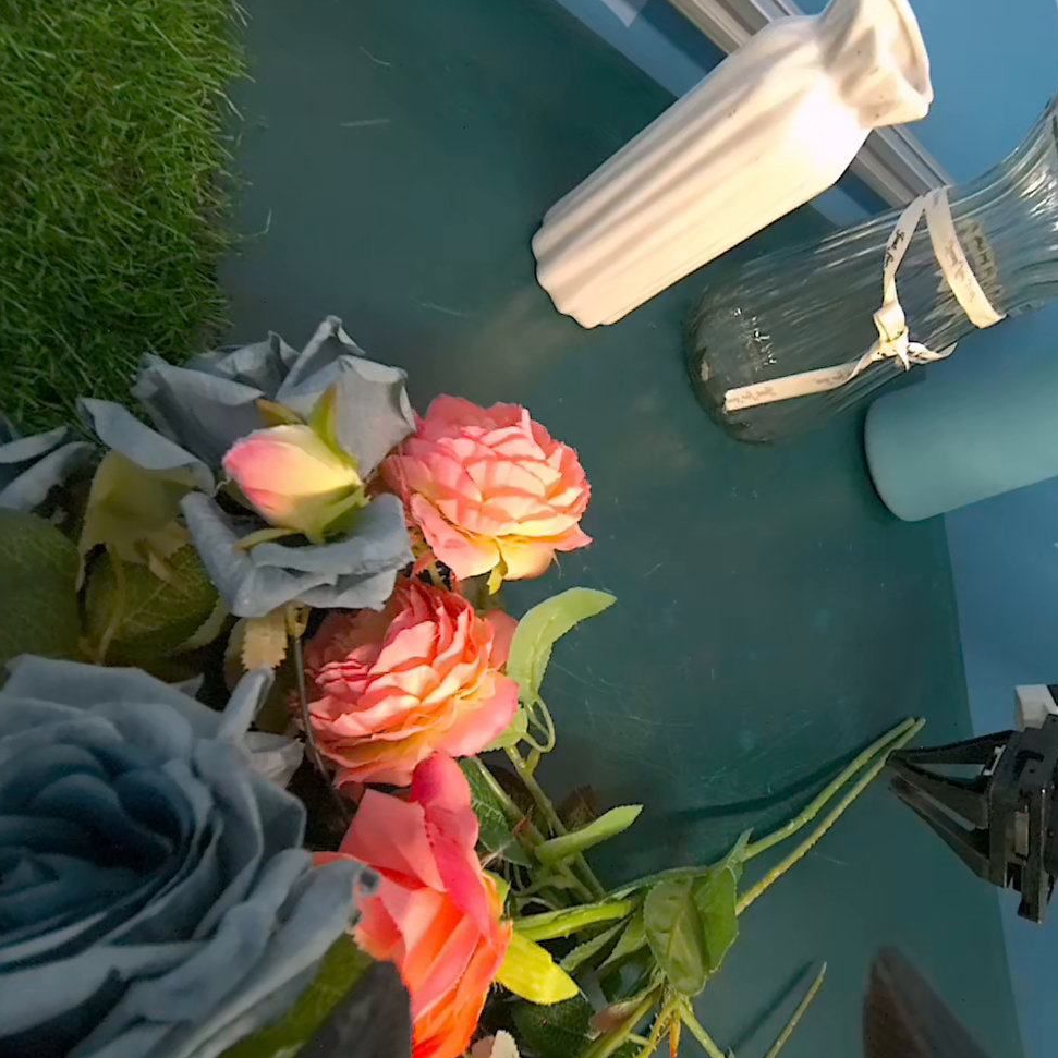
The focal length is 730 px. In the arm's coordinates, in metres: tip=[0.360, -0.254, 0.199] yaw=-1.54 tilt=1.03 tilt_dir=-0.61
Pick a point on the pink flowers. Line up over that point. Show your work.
Pink flowers: at (490, 493)
Spot straight below the gripper: (205, 866)
Gap right in the picture ≈ 0.041 m
Gap up in the picture ≈ 0.100 m
Picture right, in the arm's axes = (cos(yaw), sin(yaw)) = (cos(-1.54), sin(-1.54)) = (0.031, -1.000)
Picture up, in the arm's axes = (-sin(yaw), cos(yaw)) = (1.000, 0.031)
Move = gap right * picture right + gap up * picture up = 0.041 * (0.031, -1.000) + 0.100 * (1.000, 0.031) = (0.101, -0.038) m
Target = tip + move = (0.360, -0.254) + (0.101, -0.038) = (0.461, -0.292) m
Length of the move = sqrt(0.101^2 + (-0.038)^2) = 0.108 m
Already lined up (within 0.02 m)? 0.108 >= 0.02, so no
